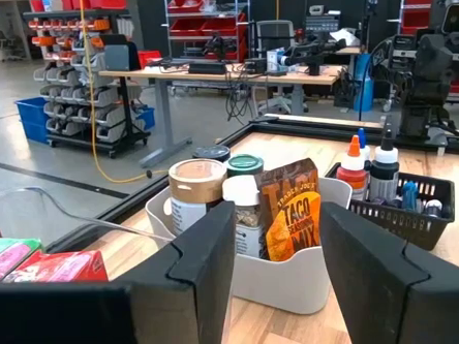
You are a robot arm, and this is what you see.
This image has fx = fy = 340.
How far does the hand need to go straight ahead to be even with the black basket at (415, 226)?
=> That'd be 228 millimeters.
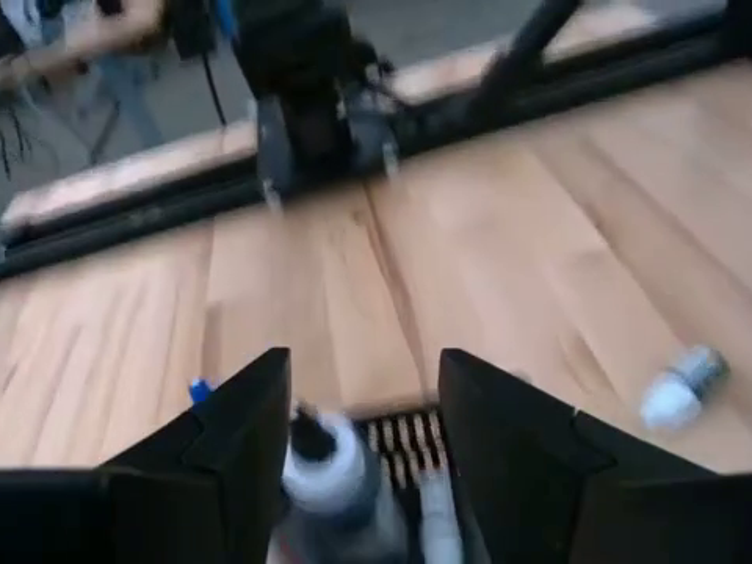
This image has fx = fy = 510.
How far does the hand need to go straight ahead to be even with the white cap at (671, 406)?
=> That'd be 100 millimeters.
